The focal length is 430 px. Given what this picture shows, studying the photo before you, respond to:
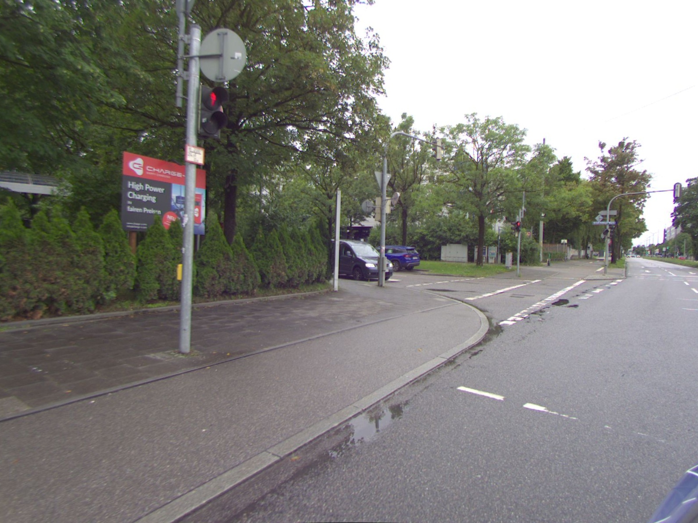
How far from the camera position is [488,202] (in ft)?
99.2

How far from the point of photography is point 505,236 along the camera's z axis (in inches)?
1564

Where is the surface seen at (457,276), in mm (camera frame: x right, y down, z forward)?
(5976, 766, 23735)

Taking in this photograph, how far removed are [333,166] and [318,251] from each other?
290 cm

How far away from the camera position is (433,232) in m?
42.4

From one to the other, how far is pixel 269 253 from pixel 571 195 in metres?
25.0

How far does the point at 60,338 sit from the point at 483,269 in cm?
2582

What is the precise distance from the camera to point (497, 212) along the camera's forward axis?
2882 centimetres

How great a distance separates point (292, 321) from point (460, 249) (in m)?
35.9

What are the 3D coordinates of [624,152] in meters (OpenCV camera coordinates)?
(28.82, -11.00, 44.92)

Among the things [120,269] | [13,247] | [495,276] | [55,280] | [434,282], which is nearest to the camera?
[13,247]

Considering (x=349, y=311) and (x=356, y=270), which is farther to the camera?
(x=356, y=270)

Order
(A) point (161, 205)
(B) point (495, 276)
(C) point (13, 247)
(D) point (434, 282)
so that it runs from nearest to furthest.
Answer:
(C) point (13, 247), (A) point (161, 205), (D) point (434, 282), (B) point (495, 276)

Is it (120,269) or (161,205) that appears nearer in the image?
(120,269)

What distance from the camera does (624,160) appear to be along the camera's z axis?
46.6 m

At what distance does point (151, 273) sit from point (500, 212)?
2542 cm

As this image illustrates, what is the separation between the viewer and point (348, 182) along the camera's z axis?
118ft

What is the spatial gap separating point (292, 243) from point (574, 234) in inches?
2707

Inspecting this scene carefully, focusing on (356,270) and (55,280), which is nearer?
(55,280)

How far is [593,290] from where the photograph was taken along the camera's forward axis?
16530 mm

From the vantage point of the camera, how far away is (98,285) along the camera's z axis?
667cm

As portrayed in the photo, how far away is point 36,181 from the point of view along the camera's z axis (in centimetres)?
1674

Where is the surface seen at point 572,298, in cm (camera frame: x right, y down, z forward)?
(698, 112, 1347)
